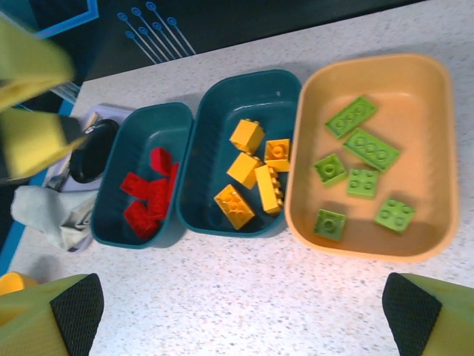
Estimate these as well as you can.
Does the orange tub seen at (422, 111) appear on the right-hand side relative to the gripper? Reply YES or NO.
YES
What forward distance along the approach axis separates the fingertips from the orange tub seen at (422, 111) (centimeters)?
I'd say 29.9 centimeters.
